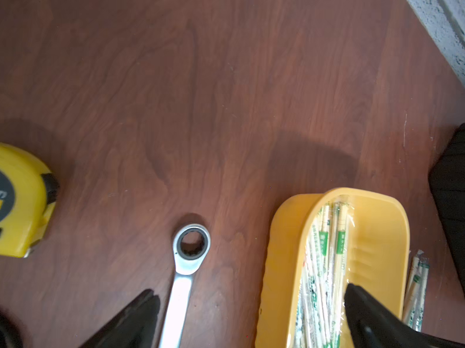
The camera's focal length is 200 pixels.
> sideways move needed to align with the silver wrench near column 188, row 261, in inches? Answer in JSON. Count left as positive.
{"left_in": 2}
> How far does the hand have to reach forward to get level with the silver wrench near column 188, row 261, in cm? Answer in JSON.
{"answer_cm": 6}
